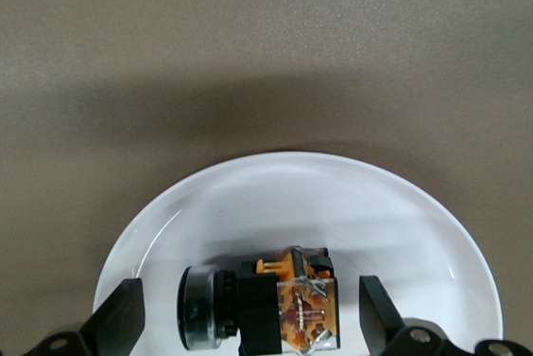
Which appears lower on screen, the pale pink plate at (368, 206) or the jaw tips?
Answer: the jaw tips
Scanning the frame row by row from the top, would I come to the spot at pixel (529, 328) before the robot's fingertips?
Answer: no
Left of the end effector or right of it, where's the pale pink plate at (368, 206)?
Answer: right
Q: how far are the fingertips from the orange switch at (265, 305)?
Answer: ~17 millimetres
